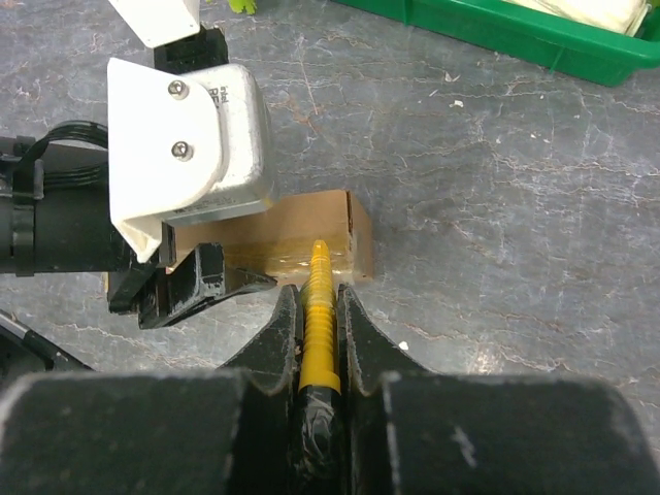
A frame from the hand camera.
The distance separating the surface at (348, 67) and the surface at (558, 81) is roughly 17.4 centimetres.
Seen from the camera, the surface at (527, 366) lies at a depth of 29.3 centimetres.
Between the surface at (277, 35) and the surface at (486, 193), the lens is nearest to the surface at (486, 193).
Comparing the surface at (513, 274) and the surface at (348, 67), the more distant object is the surface at (348, 67).
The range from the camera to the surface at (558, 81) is 31.5 centimetres.
